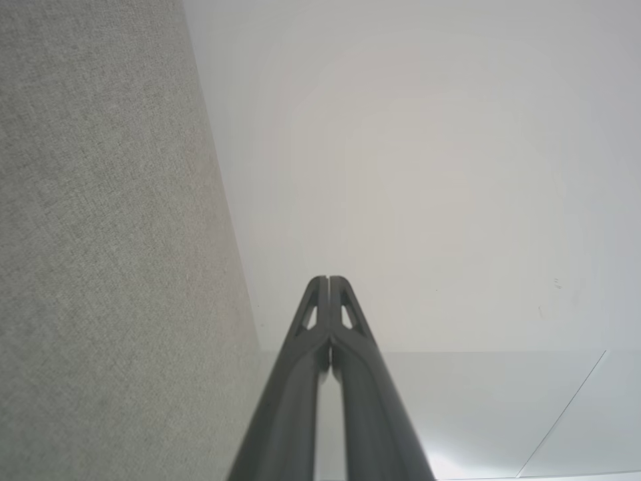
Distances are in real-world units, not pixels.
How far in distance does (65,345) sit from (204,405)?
191 mm

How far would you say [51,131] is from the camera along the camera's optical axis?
0.155 meters

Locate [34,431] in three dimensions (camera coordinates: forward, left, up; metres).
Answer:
(0.146, 0.128, -0.086)

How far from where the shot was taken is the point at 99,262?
184mm

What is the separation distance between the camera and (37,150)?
0.486 ft

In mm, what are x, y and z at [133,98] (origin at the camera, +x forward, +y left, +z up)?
(218, 126, 96)

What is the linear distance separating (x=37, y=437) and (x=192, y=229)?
18.3 centimetres

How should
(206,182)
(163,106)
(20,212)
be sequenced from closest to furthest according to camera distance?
1. (20,212)
2. (163,106)
3. (206,182)

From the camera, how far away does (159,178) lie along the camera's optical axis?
0.246m

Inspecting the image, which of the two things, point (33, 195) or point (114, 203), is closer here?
point (33, 195)

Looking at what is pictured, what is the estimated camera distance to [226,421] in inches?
14.62

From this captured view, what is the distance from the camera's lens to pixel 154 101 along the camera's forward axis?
0.244 m

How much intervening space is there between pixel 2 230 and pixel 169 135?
15.6 cm

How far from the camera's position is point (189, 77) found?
308 millimetres

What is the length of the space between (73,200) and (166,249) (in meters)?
0.092

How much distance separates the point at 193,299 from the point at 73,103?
18.2 cm

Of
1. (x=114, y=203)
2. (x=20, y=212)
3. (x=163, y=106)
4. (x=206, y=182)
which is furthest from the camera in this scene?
(x=206, y=182)

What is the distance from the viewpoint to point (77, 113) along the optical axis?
0.561 feet

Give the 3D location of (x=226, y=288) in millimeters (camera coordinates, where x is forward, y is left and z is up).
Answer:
(389, 109, -56)

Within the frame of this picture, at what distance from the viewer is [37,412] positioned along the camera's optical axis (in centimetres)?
14.7

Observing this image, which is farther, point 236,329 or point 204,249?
point 236,329

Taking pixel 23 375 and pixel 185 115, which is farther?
pixel 185 115

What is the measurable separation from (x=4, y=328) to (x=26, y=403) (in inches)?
1.42
